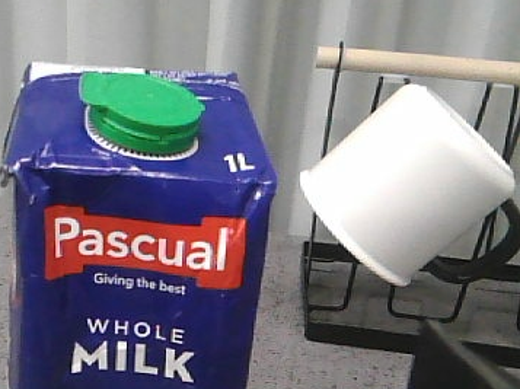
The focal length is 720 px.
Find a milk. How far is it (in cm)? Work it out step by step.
Position in the image: (144, 193)
Edges: (12, 339), (251, 339)
Apparent span = 251 - 12 = 239 px
Physical span: about 6.8 cm
Depth = focal length * physical span / apparent span = 720 * 6.8 / 239 = 20.5 cm
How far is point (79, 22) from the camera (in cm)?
58.9
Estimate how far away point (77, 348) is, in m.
0.206
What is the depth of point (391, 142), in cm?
39.8
